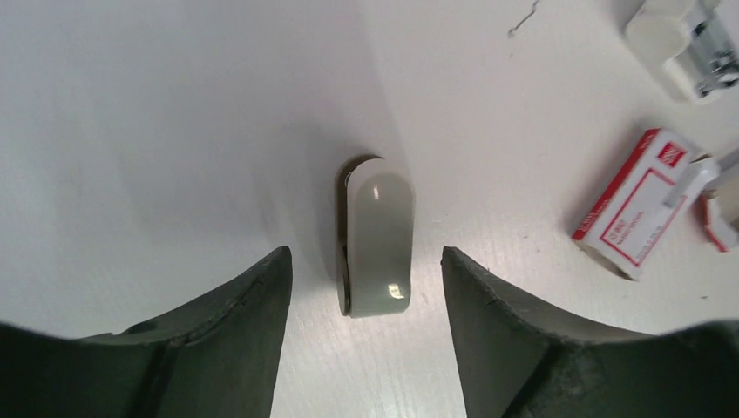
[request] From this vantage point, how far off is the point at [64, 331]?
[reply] approximately 0.150 m
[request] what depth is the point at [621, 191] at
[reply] approximately 0.179 m
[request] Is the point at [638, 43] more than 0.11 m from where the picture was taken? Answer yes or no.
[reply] yes
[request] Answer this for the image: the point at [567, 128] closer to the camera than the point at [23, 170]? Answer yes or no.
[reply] no
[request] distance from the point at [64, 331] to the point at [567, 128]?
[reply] approximately 0.238 m
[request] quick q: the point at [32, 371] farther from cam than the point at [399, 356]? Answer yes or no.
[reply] no
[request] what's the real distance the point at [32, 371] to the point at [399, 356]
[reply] approximately 0.161 m
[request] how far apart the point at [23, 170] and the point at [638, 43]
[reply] approximately 0.267 m
